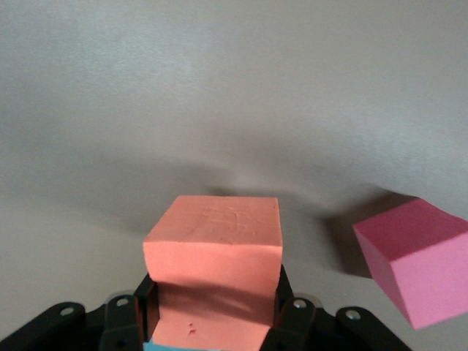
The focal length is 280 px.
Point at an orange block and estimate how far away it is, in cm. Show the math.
Pixel: (213, 248)
Opposite edges: (148, 271), (278, 275)
Span in pixels = sqrt((278 - 148)^2 + (275 - 271)^2) = 130 px
Real span: about 6.0 cm
Depth = focal length * real span / span in pixels = 280 * 6.0 / 130 = 12.9 cm
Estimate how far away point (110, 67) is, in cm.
20.6
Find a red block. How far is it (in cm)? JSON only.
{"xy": [413, 244], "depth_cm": 18.7}
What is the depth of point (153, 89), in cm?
21.0
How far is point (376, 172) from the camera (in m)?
0.228
